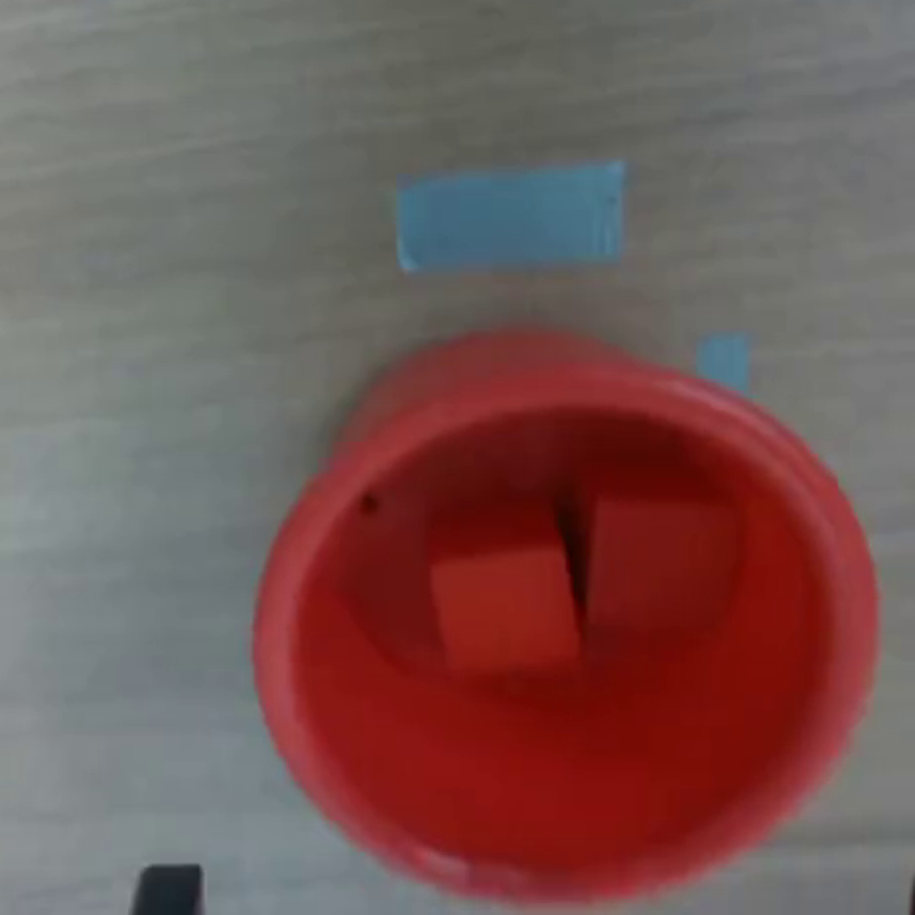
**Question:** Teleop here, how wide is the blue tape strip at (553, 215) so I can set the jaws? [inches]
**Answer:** 0.7 inches

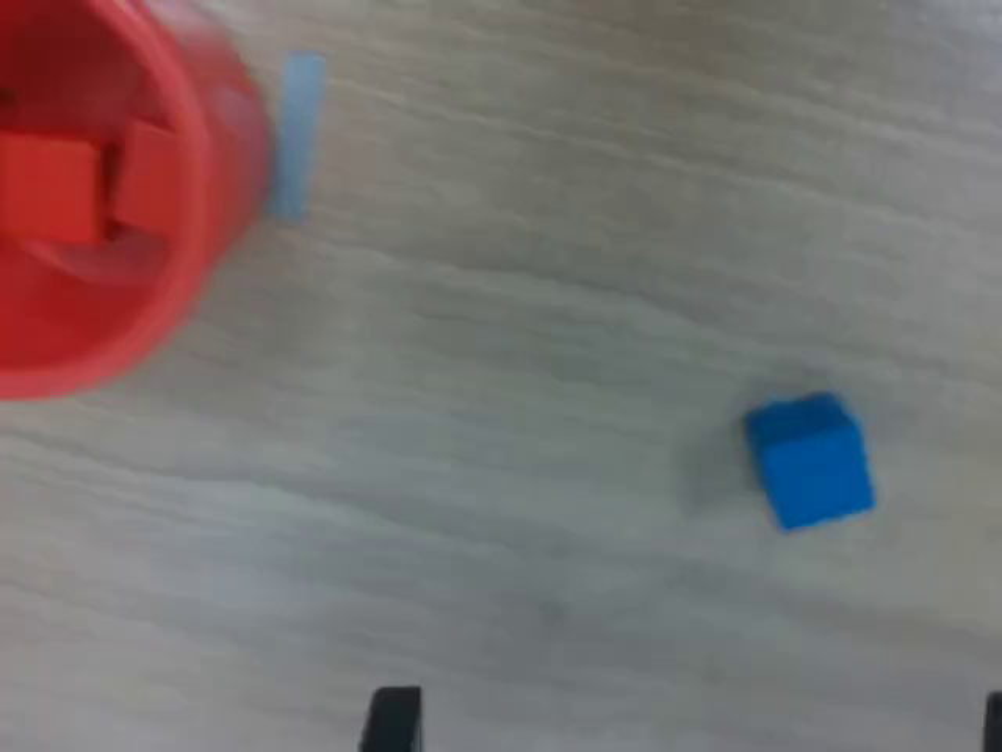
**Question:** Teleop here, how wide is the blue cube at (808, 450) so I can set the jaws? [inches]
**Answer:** 1.1 inches

